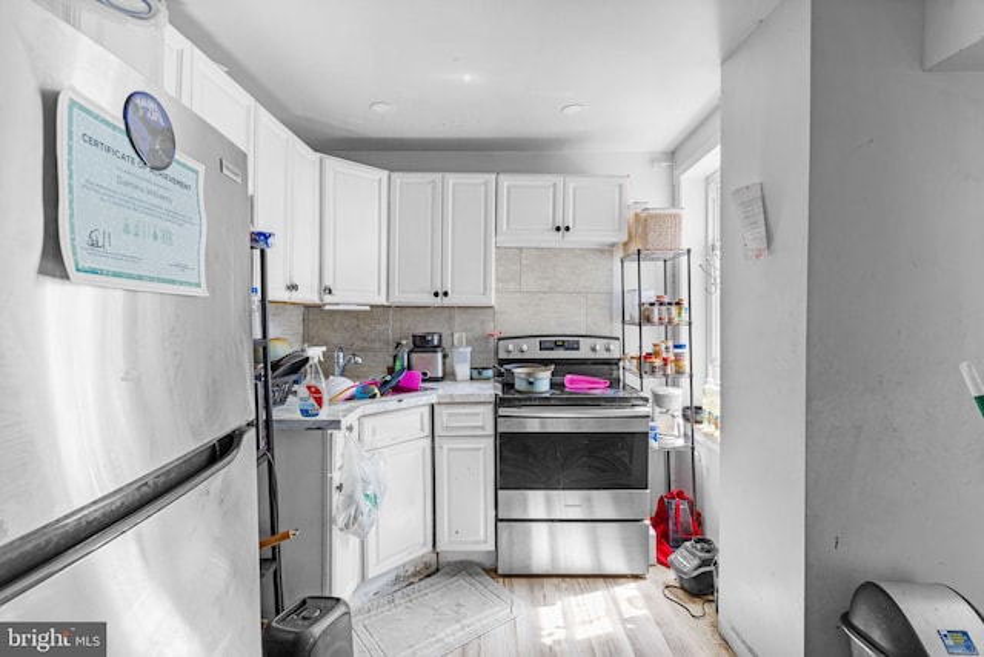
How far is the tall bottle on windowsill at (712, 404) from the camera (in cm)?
265.6
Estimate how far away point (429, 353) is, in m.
2.904
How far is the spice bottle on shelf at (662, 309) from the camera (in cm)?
275.2
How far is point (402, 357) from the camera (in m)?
2.834
